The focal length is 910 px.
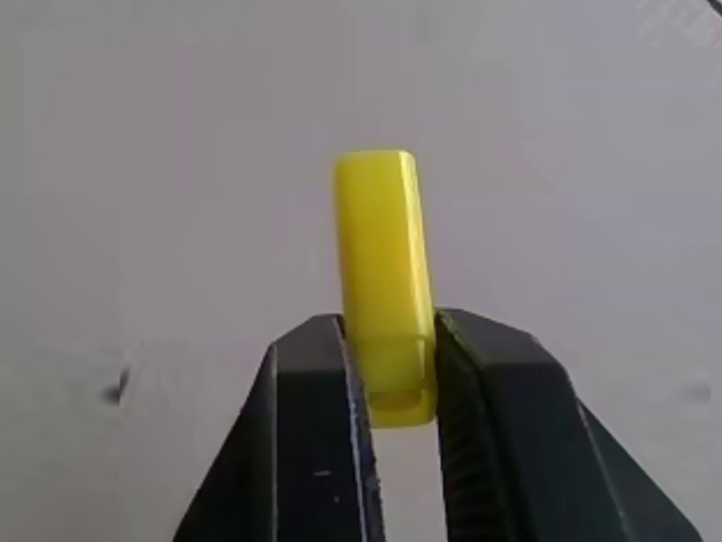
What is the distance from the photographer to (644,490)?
71 mm

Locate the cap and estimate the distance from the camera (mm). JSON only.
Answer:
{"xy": [381, 273], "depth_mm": 97}

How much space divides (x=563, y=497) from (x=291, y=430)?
0.81 inches

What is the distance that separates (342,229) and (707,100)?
0.146 m

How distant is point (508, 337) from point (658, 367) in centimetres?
9.2

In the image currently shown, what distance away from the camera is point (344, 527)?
0.063m

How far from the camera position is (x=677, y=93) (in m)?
0.217

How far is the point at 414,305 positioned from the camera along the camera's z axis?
96 mm

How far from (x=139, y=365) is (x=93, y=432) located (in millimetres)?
15

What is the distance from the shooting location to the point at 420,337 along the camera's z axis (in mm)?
94

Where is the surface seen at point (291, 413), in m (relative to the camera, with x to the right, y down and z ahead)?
(-0.006, 0.011, 0.073)

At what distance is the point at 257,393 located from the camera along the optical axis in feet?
0.254

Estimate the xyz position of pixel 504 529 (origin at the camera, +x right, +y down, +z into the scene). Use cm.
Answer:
(1.0, 1.9, 6.6)

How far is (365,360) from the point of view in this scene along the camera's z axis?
94 mm

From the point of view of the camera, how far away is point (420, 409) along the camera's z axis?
9.4cm
